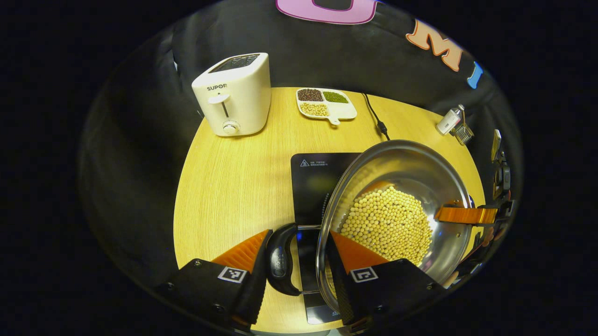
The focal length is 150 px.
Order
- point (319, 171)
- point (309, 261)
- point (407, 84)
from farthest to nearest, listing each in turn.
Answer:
1. point (407, 84)
2. point (319, 171)
3. point (309, 261)

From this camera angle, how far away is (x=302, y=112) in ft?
1.12

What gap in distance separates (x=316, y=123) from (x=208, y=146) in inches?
10.27

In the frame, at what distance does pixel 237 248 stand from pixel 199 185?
21.0cm

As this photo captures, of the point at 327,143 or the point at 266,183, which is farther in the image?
the point at 327,143

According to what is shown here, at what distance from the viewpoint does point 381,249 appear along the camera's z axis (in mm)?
160

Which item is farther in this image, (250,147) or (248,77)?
(250,147)

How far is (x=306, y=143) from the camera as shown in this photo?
1.008 ft

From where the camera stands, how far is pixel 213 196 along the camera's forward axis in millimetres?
237

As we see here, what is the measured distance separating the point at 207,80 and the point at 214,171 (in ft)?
0.66

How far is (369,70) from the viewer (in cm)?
33.5

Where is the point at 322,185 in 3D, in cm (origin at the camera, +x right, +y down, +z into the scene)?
(3.2, 2.3, 21.9)

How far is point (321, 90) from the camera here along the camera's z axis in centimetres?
39.6

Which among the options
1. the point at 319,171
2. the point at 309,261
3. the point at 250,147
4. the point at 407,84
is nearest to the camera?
the point at 309,261

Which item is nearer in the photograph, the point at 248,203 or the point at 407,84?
the point at 248,203

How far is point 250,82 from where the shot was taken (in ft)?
0.65

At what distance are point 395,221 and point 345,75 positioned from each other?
1.568ft

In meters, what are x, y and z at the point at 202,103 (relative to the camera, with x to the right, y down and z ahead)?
(-0.180, -0.144, 0.203)

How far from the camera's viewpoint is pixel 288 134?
12.41 inches

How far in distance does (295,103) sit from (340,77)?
19.4cm

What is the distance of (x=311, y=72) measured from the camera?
0.36 metres

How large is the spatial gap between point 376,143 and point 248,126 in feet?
0.98

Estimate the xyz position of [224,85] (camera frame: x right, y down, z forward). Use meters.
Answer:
(-0.125, -0.162, 0.183)
